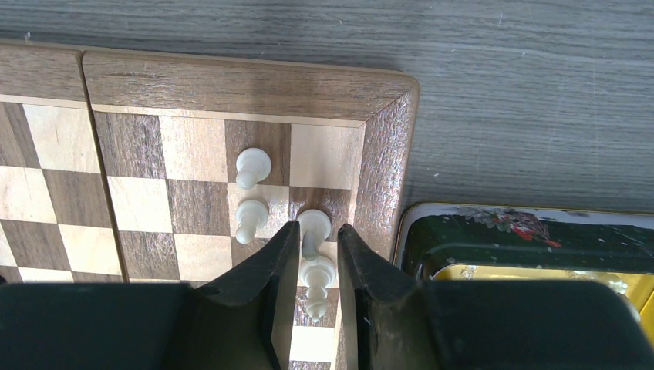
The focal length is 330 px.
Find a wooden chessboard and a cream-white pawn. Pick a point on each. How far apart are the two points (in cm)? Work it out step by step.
Wooden chessboard: at (130, 125), depth ~ 14.8 cm
Cream-white pawn: at (251, 211), depth ~ 16.1 cm
Gap in the image plane ~ 6.5 cm
Depth gap = 16.1 - 14.8 = 1.3 cm
Distance = sqrt(gap in the image plane**2 + depth gap**2) = sqrt(6.5**2 + 1.3**2) = 6.6 cm
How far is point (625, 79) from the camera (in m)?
0.16
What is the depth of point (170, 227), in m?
0.17
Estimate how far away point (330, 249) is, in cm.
17.6
